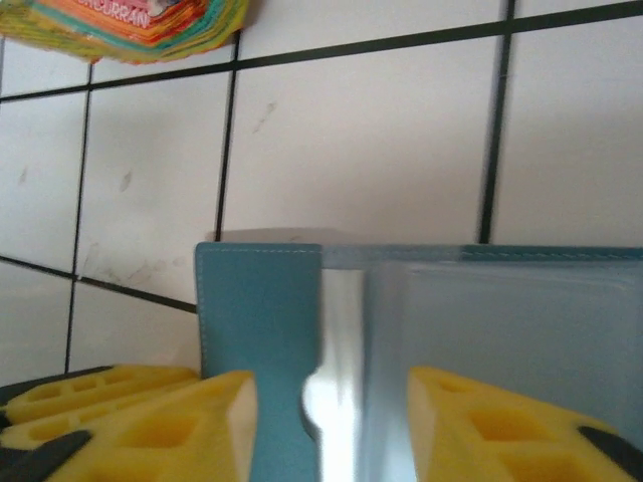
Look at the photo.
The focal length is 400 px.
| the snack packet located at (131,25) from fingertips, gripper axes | 7.0 cm to the left; 8.0 cm up; 9.2 cm forward |
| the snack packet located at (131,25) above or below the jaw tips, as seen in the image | above |
